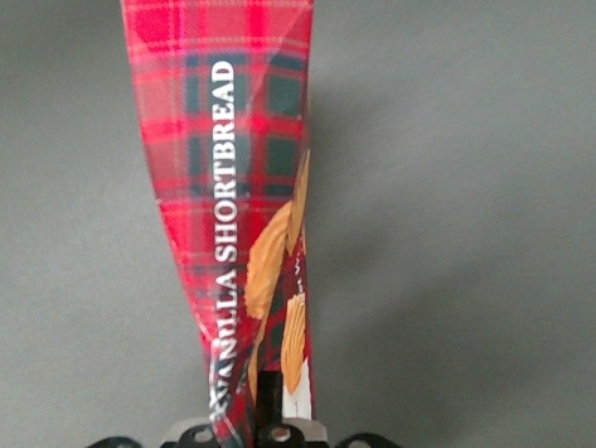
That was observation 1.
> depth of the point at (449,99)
24.4 cm
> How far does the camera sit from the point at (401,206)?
24.9 cm
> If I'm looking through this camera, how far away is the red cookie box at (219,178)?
9.6 cm
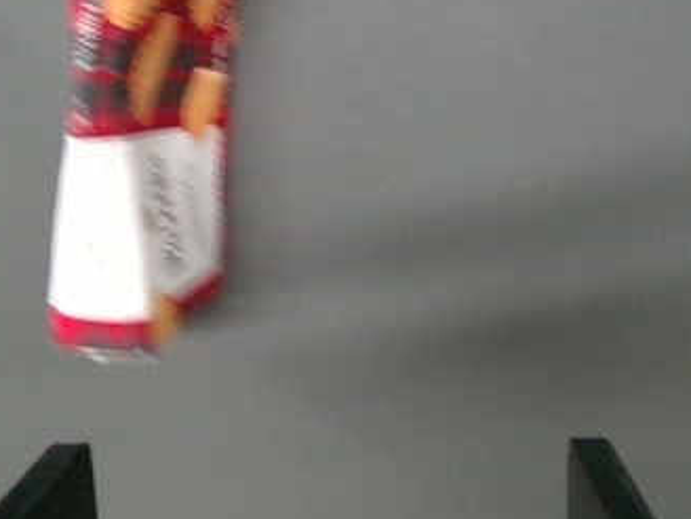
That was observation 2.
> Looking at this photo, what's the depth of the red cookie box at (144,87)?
33.9 cm
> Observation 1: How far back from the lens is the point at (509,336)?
25.1 cm
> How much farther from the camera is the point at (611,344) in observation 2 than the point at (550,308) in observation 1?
17.4 cm
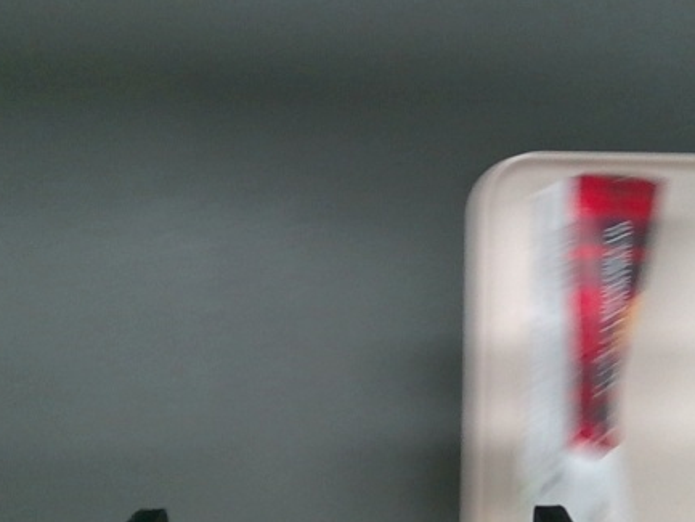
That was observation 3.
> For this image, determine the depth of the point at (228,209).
38.3 cm
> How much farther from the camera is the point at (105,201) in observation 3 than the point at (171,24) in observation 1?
29.6 cm
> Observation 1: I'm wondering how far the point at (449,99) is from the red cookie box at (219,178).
18.1 cm
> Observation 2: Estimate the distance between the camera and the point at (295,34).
40.5 cm
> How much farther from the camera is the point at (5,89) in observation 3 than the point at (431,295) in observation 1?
14.3 cm
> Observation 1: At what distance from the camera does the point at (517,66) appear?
24.1 cm
